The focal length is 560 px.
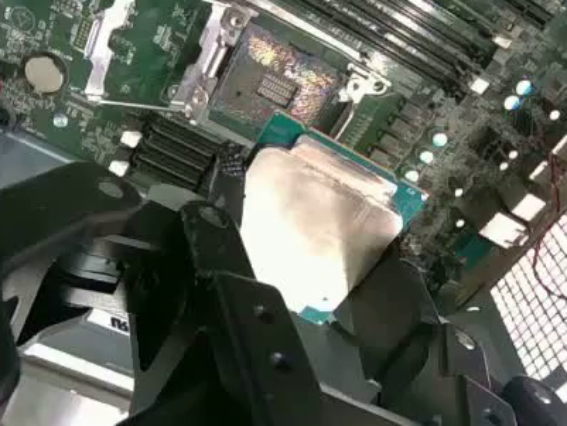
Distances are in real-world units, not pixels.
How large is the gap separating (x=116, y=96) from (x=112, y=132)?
0.02m

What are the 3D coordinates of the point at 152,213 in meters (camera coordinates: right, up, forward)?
(-0.026, 0.000, 0.113)

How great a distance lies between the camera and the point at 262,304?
87 mm

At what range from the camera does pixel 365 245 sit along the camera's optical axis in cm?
14.8

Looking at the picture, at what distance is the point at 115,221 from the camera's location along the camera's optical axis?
0.10 metres

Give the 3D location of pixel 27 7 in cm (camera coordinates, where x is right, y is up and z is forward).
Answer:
(-13.0, 10.4, 28.8)

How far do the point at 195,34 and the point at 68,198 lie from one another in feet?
0.72

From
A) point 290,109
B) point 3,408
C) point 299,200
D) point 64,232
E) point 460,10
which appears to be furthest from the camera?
point 290,109

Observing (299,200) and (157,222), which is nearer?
(157,222)

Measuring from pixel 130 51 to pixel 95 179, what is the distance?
215 mm

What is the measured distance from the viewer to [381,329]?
0.448 feet

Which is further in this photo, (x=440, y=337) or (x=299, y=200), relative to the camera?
(x=299, y=200)

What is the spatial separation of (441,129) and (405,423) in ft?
0.83

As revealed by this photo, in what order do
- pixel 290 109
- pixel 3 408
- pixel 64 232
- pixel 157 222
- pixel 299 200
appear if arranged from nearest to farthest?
pixel 3 408 < pixel 64 232 < pixel 157 222 < pixel 299 200 < pixel 290 109

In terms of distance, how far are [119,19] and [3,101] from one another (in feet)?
0.35

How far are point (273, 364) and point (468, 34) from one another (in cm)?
25.9

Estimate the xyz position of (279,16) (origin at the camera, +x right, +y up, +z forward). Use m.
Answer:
(-0.002, 0.097, 0.286)

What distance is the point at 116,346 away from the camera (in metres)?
0.24

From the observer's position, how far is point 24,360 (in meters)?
0.21

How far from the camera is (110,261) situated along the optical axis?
103 mm

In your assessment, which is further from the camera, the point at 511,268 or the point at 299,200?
the point at 511,268

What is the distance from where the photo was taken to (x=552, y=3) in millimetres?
285

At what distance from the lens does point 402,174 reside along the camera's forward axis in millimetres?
330
